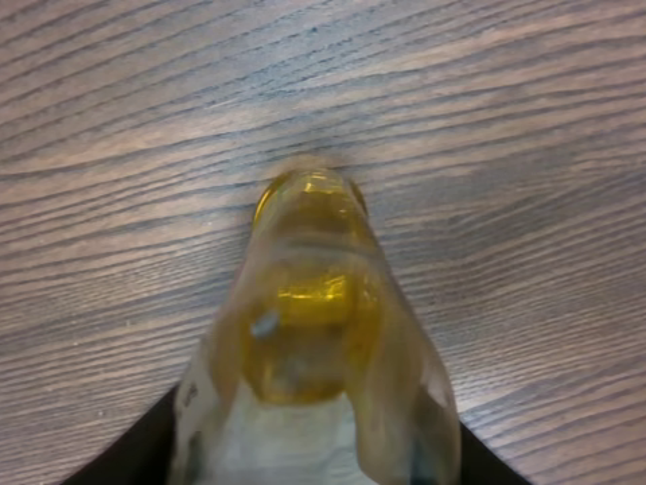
Range to pixel (565, 408) in cm? Answer: Somewhere near 22.1 cm.
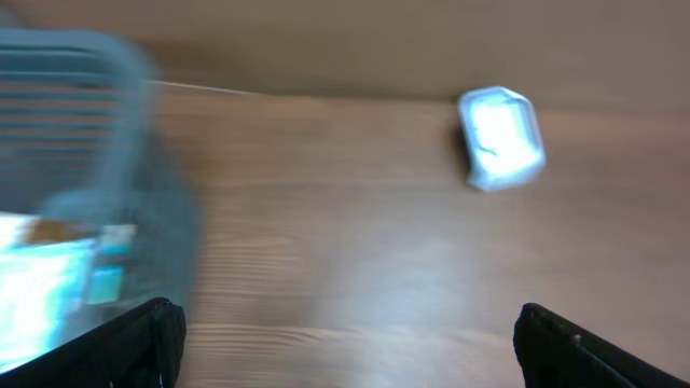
Range to pixel (472, 165) in cm? Answer: Somewhere near 53.2 cm.
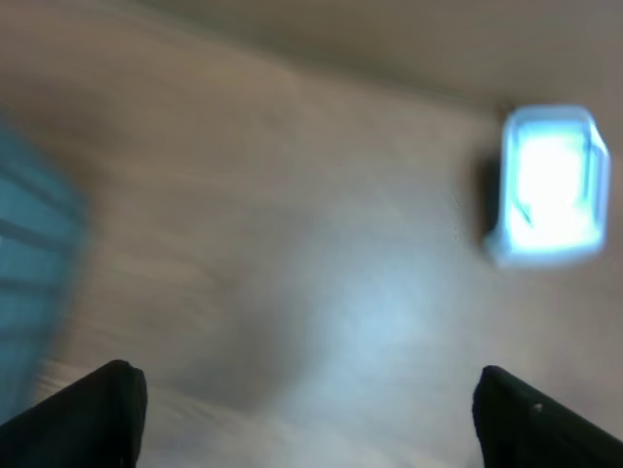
Range to pixel (110, 189) in cm? Answer: Somewhere near 45.5 cm.
